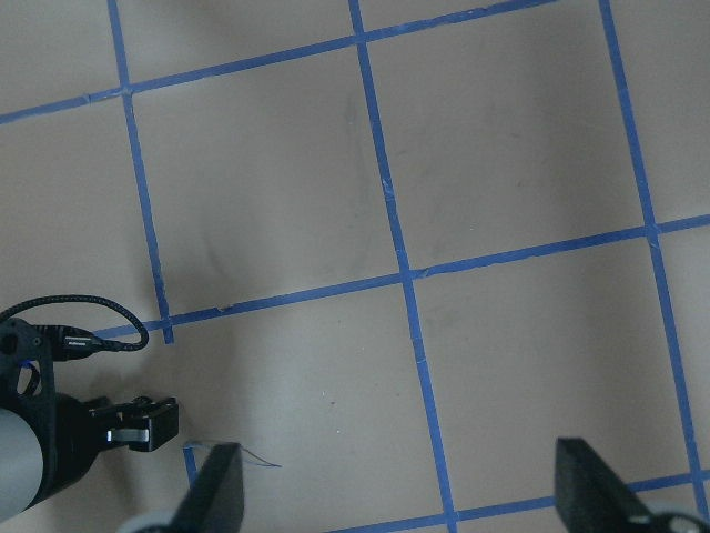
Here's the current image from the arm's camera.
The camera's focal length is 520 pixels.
From the lens, the point at (x=575, y=113) is about 20 inches away.
The actual distance between the point at (x=4, y=213) and the point at (x=455, y=43) is close to 19 inches.
In camera coordinates, the point at (x=455, y=43) has a depth of 20 inches.
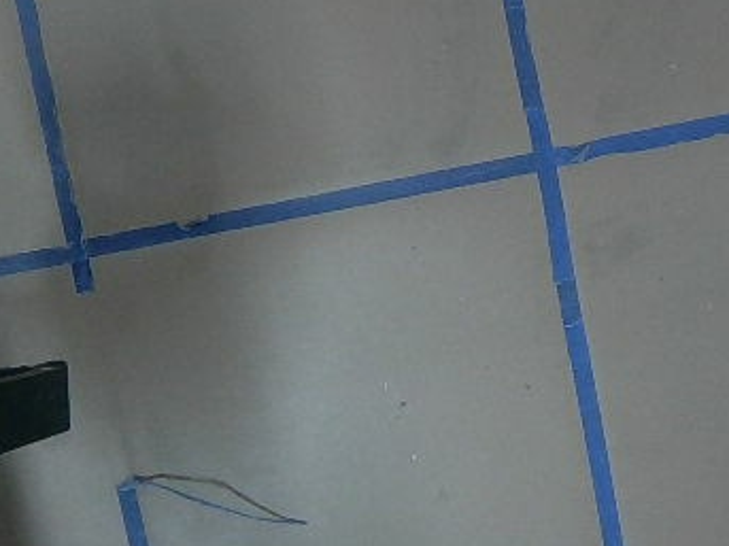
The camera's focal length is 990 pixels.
From the lens, the point at (x=545, y=366) is about 20 inches away.
The actual distance between the point at (x=551, y=175) and the point at (x=105, y=109) is close to 9 inches.
In camera coordinates, the point at (x=134, y=247) has a depth of 21 inches.
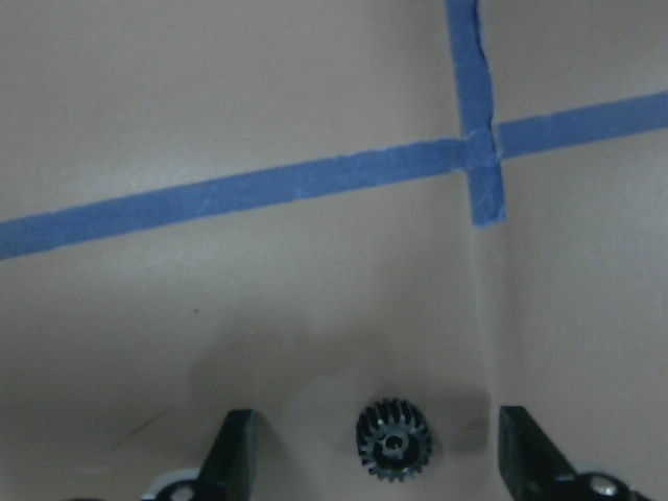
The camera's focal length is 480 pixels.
From the lens, the point at (x=212, y=385) is about 6 inches away.
The actual distance between the point at (x=138, y=411) and the point at (x=212, y=385) is close to 1 inch.
In camera coordinates, the point at (x=574, y=429) has a depth of 6 inches.
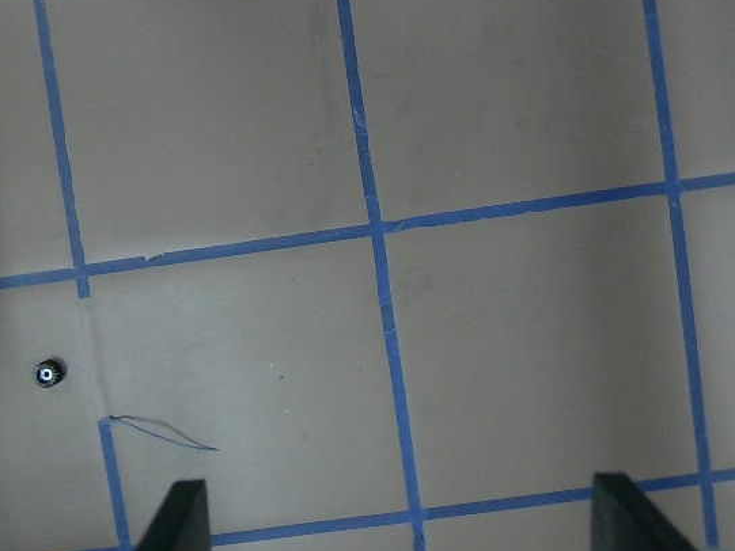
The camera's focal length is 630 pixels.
From the lens, the point at (x=310, y=496) is about 21 inches away.
The actual distance between the point at (x=465, y=348) and the point at (x=461, y=459) is close to 4 inches.
In camera coordinates, the point at (x=49, y=69) has a depth of 20 inches.
